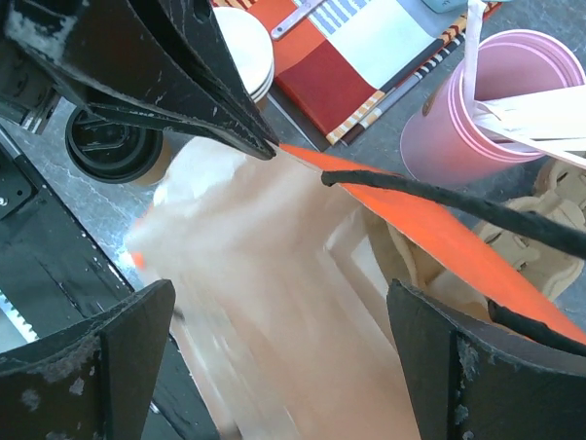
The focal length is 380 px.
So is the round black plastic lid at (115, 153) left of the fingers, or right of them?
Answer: My answer: left.
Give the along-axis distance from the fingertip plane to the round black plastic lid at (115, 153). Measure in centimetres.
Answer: Something like 20.3 cm.
